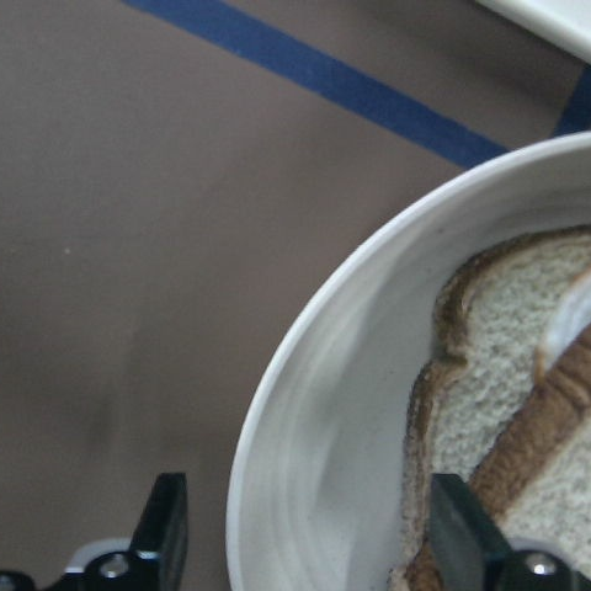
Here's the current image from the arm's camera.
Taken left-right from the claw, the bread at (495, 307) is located 0.048 m right.
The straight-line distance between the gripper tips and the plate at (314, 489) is 0.004 m.
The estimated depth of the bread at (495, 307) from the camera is 0.148 m.
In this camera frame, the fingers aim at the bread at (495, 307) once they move up.
